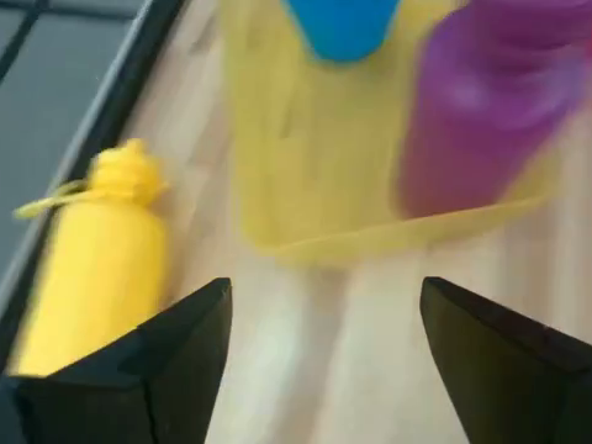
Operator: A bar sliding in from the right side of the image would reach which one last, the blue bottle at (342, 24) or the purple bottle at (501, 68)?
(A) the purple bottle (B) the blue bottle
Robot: (B) the blue bottle
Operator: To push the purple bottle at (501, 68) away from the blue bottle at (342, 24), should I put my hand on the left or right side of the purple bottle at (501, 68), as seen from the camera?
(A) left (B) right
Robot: (A) left
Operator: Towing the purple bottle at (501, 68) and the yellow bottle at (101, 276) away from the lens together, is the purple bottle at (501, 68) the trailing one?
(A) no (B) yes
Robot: (B) yes
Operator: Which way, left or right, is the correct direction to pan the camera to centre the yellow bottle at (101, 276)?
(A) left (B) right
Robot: (A) left
